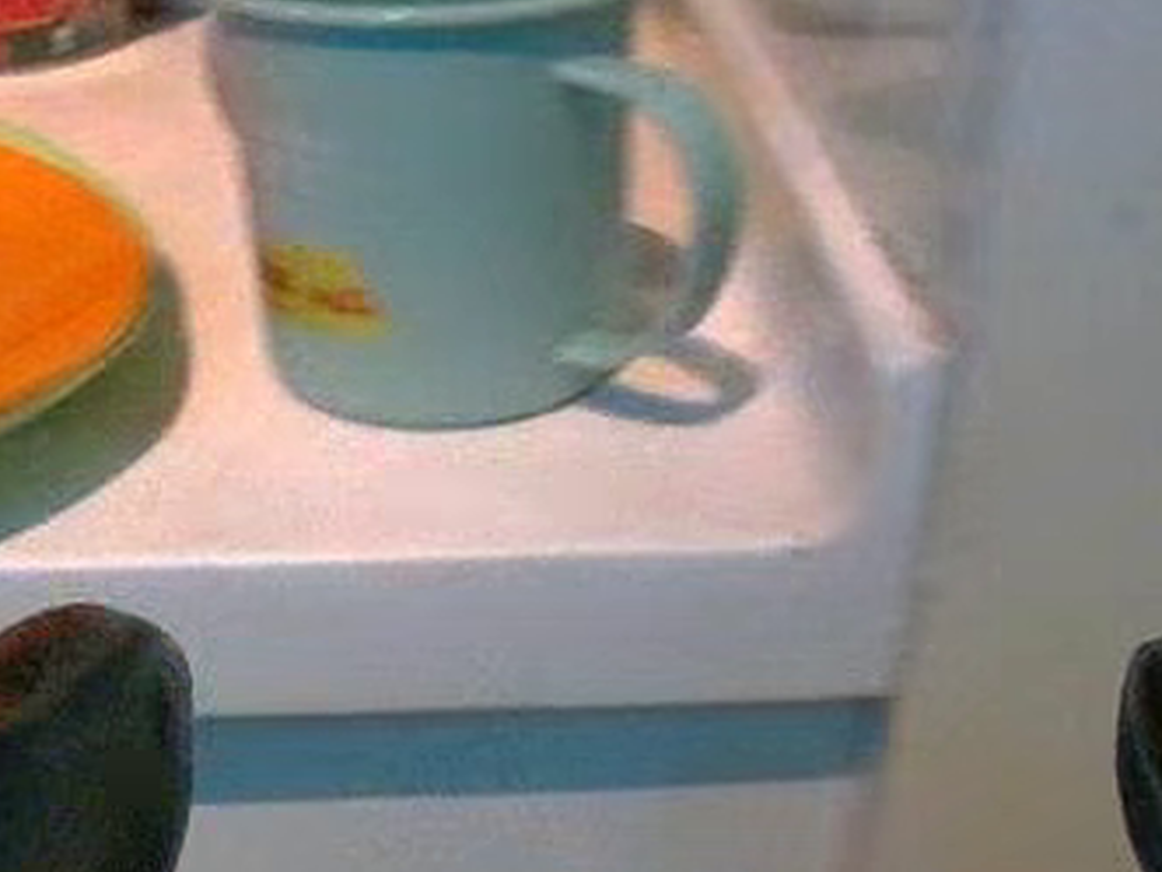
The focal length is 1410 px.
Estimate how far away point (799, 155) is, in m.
0.303
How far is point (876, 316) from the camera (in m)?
0.243
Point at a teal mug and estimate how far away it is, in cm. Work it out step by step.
Pixel: (432, 183)
Edges: (251, 213), (708, 109)
Apparent size = √((708 − 251)² + (213 − 109)²) = 469 px
True size ≈ 8.8 cm
Distance = focal length × true size ÷ apparent size = 1410 × 8.8 ÷ 469 = 26.5 cm
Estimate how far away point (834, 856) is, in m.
0.296
